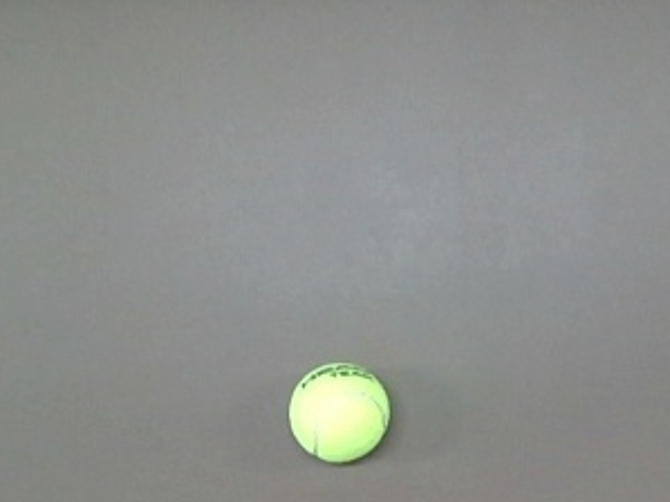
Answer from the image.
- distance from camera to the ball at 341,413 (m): 0.553
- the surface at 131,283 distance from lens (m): 0.634
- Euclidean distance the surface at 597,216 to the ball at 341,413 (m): 0.225
